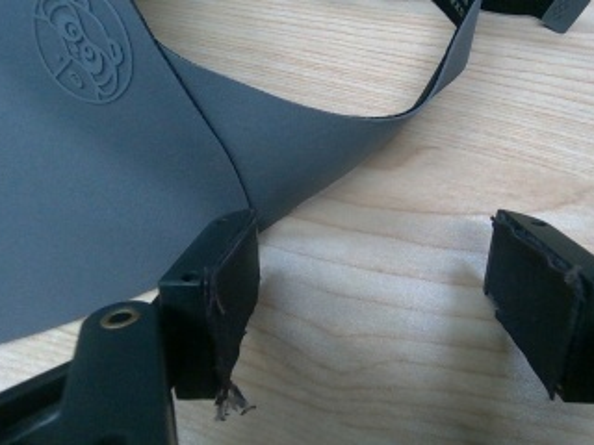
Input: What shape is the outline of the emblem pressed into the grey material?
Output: The emblem has a circular outline.
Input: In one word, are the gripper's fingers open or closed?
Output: Open
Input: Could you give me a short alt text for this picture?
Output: A grey item with a curved band and an embossed cartoon face lies on a pale wooden surface beyond the black fingers of a gripper.
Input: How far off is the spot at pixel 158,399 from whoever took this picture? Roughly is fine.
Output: 50 millimetres.
